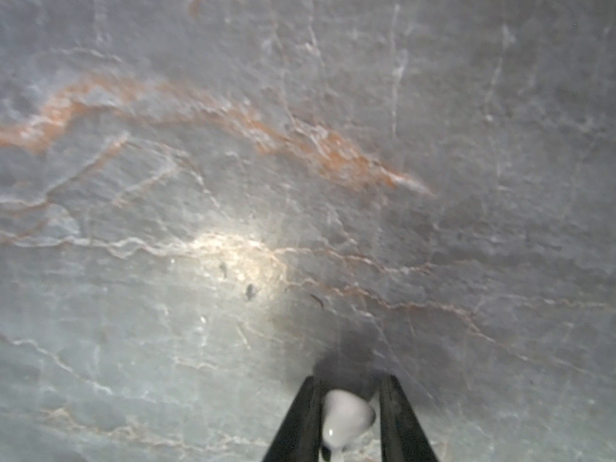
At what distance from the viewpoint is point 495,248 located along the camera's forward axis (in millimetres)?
75

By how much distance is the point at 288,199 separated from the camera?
0.082 m

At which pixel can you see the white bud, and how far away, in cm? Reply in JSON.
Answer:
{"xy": [345, 416], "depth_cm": 8.9}

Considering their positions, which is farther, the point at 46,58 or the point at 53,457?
the point at 53,457

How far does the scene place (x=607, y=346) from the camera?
77 mm

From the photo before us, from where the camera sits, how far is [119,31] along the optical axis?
0.254ft

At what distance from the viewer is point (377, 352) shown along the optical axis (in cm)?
9.1

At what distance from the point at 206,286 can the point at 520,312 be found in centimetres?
9.1

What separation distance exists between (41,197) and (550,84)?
13.5 centimetres

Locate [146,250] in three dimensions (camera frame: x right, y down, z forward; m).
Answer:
(-0.046, 0.005, 0.094)

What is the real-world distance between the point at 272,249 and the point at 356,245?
2.4 cm

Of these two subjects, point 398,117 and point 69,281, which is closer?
point 398,117

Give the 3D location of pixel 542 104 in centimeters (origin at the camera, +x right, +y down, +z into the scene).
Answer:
(5.5, -2.8, 6.3)

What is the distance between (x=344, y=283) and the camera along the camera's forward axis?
0.282 ft

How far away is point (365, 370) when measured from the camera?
0.093m

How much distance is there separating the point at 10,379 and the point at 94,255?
0.060 metres

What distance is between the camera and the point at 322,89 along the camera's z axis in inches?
2.84

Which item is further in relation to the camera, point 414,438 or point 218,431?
point 218,431
